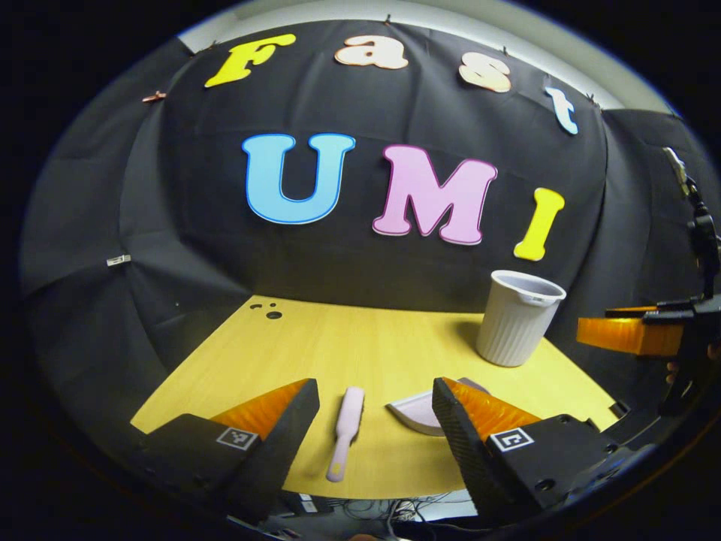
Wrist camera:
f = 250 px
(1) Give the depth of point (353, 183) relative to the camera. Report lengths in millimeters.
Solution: 682 mm
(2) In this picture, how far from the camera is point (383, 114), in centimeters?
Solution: 58.4 cm
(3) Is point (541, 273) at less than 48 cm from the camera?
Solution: no
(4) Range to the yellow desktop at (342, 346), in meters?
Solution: 0.655 m
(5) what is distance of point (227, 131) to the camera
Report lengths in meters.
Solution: 0.566 m
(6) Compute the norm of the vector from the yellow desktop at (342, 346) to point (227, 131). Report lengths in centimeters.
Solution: 85.6 cm
